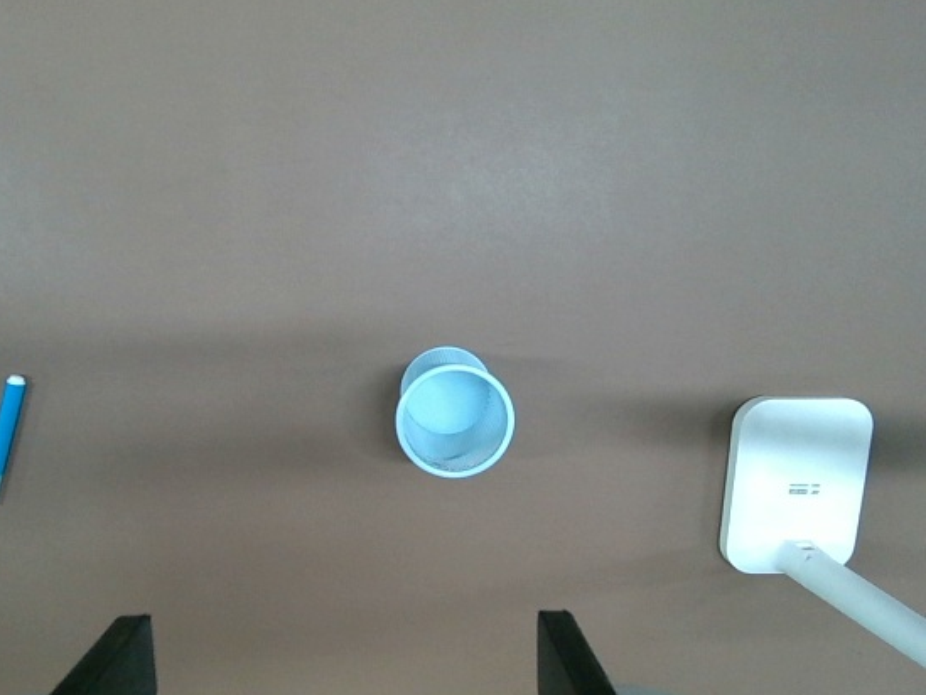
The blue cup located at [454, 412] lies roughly 42.5 centimeters from the fingertips.
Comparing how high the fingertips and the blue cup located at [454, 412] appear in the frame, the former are lower.
